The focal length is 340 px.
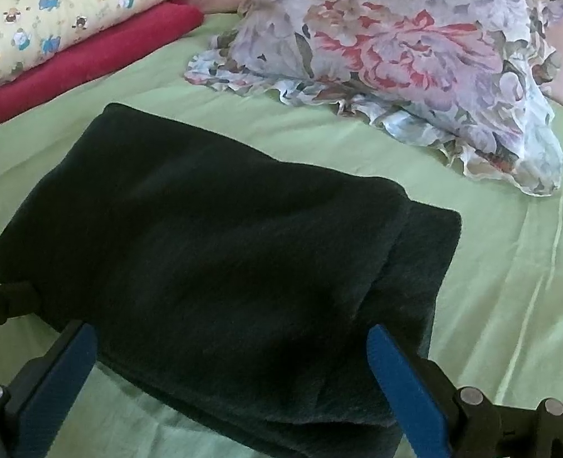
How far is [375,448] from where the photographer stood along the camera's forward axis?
118 mm

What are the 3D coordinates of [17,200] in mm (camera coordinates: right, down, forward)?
(-245, -27, 252)

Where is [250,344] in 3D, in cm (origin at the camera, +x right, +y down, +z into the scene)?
(-1.1, 4.5, 12.9)

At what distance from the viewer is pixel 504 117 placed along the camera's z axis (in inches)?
10.51

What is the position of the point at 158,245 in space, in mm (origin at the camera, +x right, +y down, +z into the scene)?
(-55, 8, 148)

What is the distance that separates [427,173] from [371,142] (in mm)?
60

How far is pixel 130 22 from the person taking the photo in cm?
47.6

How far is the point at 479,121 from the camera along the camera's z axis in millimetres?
277

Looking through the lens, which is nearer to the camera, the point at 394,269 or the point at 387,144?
the point at 394,269

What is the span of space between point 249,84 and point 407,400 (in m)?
0.378

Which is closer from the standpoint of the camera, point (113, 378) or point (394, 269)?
point (394, 269)

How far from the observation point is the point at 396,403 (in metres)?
0.088

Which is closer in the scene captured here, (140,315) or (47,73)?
(140,315)

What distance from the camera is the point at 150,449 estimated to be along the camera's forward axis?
0.137 metres

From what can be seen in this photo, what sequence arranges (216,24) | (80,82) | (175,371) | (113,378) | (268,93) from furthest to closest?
(216,24), (80,82), (268,93), (113,378), (175,371)

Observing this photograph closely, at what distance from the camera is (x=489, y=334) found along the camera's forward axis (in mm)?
178

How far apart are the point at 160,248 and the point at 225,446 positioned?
102mm

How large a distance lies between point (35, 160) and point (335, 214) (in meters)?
0.322

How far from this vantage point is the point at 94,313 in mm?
136

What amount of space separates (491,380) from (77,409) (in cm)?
23.2

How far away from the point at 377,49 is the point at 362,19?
41 millimetres

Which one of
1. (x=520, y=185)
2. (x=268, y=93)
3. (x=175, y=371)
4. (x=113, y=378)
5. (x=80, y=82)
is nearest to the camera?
(x=175, y=371)

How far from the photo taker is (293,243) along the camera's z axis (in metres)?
0.140
